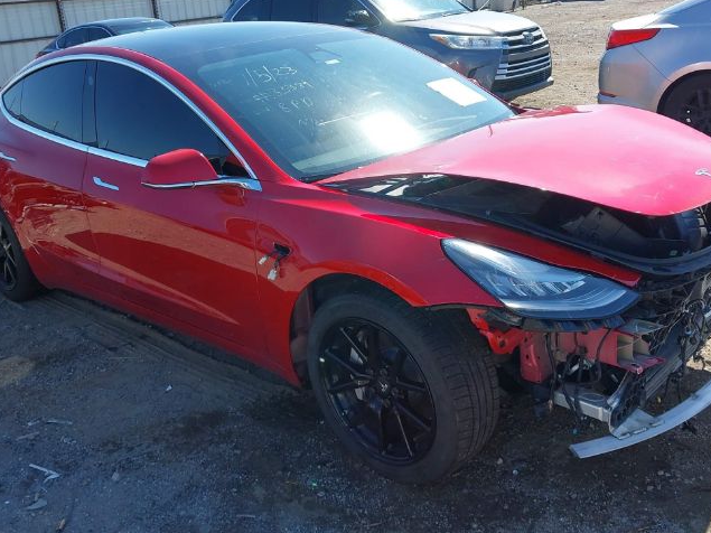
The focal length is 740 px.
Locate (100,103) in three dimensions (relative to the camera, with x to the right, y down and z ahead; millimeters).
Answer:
(-1385, -884, 3978)

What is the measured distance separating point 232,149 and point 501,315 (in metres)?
1.45

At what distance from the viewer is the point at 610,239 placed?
2.80 metres

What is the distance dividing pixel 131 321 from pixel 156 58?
5.87 ft

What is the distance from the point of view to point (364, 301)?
9.15 ft

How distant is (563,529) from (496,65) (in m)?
7.34

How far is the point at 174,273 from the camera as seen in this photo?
3607mm

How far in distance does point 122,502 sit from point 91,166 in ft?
5.82

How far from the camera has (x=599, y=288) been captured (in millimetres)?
2520

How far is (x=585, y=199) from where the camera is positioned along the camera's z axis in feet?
8.27

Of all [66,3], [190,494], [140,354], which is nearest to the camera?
[190,494]

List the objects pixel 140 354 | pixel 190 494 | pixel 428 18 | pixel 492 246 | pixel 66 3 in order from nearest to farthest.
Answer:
pixel 492 246, pixel 190 494, pixel 140 354, pixel 428 18, pixel 66 3

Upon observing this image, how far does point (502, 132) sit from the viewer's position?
11.1 feet

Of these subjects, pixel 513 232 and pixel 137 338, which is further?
pixel 137 338

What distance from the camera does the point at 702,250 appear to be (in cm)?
276

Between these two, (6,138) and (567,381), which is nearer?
(567,381)

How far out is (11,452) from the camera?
3530mm

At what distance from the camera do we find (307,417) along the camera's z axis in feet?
11.7

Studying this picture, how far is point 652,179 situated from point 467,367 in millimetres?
962

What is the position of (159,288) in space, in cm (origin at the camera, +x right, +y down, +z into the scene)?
(-99, 11, 375)

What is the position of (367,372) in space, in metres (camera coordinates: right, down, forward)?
(0.05, 0.42, 2.97)

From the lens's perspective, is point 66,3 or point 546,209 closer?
point 546,209

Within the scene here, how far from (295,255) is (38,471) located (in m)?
1.58
